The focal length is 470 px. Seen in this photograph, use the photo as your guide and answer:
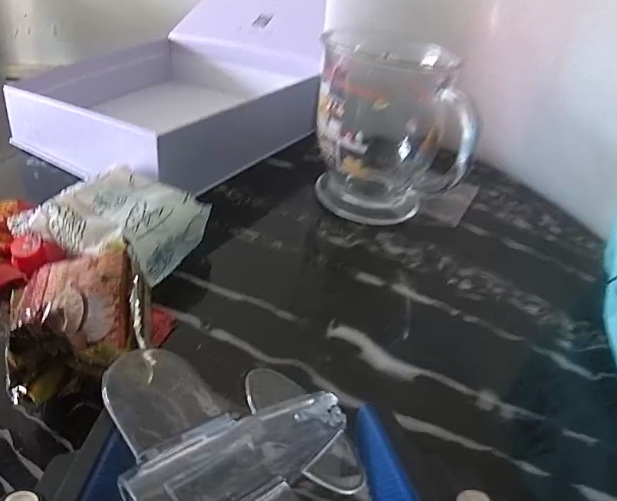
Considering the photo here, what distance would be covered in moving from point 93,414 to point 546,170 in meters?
0.41

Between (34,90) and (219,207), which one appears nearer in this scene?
(219,207)

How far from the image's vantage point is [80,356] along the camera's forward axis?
156 mm

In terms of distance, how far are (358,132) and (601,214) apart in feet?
0.79

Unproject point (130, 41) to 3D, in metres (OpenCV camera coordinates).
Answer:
(-0.343, -0.429, 0.837)

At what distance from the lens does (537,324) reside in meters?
0.27

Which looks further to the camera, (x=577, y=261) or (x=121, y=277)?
(x=577, y=261)

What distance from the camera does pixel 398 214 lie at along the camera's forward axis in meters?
0.34

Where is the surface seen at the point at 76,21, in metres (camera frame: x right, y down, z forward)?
(-0.482, -0.511, 0.849)

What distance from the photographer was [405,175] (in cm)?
30.4

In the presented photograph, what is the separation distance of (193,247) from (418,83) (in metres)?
0.17

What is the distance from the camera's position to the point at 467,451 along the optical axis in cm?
19.2

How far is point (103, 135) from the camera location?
0.30 m

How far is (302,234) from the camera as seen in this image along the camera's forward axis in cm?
30.8

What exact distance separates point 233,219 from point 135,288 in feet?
0.49

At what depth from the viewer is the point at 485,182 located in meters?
0.41

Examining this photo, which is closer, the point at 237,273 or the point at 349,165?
the point at 237,273

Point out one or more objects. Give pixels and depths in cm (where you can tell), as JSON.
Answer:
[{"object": "white board", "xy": [556, 62], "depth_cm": 34.4}, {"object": "clear plastic clip", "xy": [234, 468]}, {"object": "glass mug", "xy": [384, 139]}]
